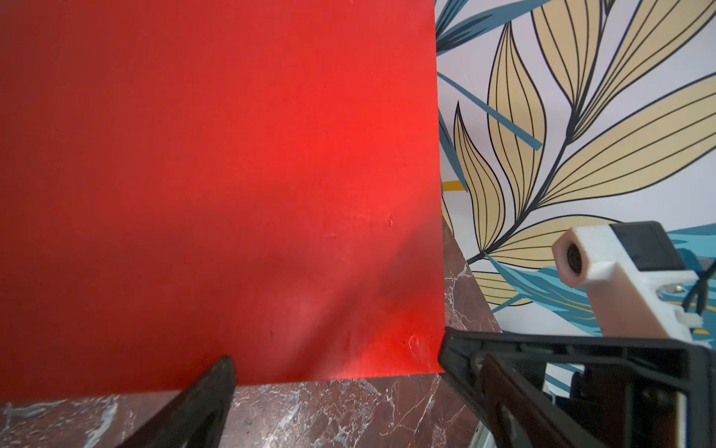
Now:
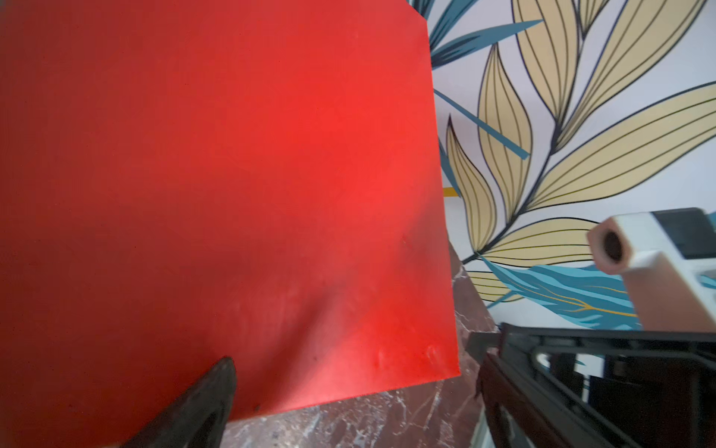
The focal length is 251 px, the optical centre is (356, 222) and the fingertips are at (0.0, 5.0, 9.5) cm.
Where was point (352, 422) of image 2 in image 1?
[334, 416]
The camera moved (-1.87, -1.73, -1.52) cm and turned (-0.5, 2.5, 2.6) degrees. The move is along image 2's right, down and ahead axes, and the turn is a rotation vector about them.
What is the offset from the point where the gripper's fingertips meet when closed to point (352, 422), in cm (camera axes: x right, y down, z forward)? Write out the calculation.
Match in image 1: (334, 416)
Lens distortion: small
Without the rotation = (334, 416) rotated by (0.5, -2.5, -2.6) degrees = (332, 414)
Disparity in x = 332 − 352 = -20 px
Pixels from centre = 332 − 356 = -24 px
Depth = (focal length × move right − pixels from centre × move ahead) ÷ disparity = (251 × (-1.87) − (-24) × (-1.52)) ÷ (-20) = (-469.37 − 36.48) ÷ (-20) = -505.85 ÷ (-20) = 25.3 cm
Right of the camera ≈ -0.4 cm
Down from the camera ≈ 18.8 cm
Offset = (right, down, depth) − fingertips = (-0.4, 18.8, 25.3) − (0.0, 5.0, 9.5) = (-0.4, 13.8, 15.8) cm
Between the fingers? no
